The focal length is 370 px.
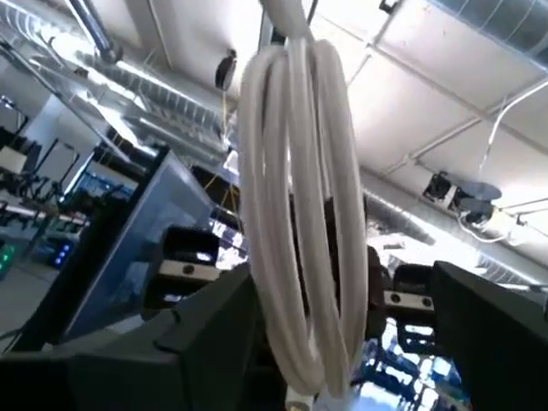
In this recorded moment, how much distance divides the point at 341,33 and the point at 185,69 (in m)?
2.018

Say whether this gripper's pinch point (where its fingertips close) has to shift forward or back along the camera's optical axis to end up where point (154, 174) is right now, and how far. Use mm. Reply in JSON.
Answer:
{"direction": "forward", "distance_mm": 680}

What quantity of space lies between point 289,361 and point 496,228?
377.4cm

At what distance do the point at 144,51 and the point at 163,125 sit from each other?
88.3 centimetres

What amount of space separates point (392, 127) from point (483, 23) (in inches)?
61.93

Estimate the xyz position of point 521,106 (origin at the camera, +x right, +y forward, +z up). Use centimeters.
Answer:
(149.6, 209.5, 59.9)

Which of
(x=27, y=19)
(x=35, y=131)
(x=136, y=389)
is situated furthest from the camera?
(x=35, y=131)

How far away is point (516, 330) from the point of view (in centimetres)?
6.4

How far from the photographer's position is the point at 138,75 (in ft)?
13.265

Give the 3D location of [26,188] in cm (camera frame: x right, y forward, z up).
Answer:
(-297.7, 475.0, 19.9)

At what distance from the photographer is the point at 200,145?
4581 mm

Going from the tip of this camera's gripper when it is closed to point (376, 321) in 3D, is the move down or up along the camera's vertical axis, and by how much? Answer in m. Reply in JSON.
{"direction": "down", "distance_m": 0.043}

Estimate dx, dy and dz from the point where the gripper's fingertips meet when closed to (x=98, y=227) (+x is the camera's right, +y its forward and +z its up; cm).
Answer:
(-37.4, 67.6, -2.5)

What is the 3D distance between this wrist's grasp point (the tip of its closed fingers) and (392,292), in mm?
126

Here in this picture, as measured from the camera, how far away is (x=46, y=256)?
5.103 meters

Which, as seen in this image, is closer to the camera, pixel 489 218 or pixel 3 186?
pixel 489 218

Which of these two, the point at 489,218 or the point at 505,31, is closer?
the point at 505,31

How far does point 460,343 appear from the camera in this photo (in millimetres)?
85

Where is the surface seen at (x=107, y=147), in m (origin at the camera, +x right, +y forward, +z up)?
(-2.223, 5.210, 0.777)

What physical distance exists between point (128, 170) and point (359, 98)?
3.600 metres

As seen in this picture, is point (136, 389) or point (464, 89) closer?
point (136, 389)

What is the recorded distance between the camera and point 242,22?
110.94 inches

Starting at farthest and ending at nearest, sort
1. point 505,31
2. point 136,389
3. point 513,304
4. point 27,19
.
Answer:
point 27,19, point 505,31, point 513,304, point 136,389

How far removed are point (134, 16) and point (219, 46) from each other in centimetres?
93.4

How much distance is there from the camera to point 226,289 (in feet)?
0.284

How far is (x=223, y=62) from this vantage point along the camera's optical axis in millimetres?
3302

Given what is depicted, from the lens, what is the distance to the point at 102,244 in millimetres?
774
